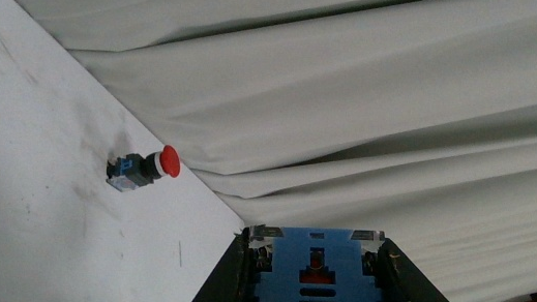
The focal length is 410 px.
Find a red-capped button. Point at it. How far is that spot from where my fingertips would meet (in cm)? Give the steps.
Where the fingertips would meet: pixel (307, 237), depth ≈ 10.2 cm
Red-capped button: pixel (170, 160), depth ≈ 45.8 cm
Ahead = object depth − fingertip depth = 45.8 − 10.2 = 35.6 cm
Right of the fingertips ≈ -12.1 cm
Down from the fingertips ≈ -1.0 cm
Straight-line distance = √(ahead² + right² + down²) = √(35.6² + (-12.1)² + (-1.0)²) = 37.6 cm
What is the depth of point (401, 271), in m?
0.08
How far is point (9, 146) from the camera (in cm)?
33.2
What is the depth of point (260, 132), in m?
0.60
